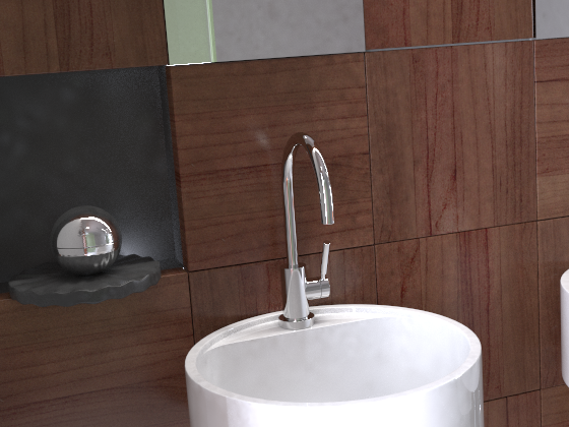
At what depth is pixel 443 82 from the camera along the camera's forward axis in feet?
4.89

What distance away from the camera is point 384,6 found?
4.71 ft

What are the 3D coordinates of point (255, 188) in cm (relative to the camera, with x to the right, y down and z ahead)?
(-5, -4, 142)

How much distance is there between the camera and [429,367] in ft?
4.59

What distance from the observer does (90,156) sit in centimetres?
145

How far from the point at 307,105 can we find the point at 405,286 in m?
0.36

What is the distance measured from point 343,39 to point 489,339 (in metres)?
0.60

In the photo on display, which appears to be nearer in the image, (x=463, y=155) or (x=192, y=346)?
(x=192, y=346)

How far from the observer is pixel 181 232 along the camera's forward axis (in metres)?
1.42

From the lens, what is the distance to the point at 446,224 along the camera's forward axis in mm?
1534

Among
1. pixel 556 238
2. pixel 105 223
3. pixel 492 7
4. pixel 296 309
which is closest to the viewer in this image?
pixel 105 223

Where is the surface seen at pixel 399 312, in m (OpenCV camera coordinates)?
(0.18, 0.16, 1.42)

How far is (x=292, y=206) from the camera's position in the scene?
4.53ft

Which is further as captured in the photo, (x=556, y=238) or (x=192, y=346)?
(x=556, y=238)

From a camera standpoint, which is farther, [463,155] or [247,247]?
[463,155]

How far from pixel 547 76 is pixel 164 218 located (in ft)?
2.30

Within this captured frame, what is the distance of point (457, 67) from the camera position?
1.49m

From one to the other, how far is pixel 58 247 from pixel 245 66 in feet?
1.27

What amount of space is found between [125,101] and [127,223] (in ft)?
0.65

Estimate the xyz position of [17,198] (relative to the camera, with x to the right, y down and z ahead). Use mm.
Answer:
(-417, -23, 1422)

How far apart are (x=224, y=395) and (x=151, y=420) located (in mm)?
340

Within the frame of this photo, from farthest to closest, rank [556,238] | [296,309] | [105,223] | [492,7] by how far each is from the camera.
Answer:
[556,238], [492,7], [296,309], [105,223]

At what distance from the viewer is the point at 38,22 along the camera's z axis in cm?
128
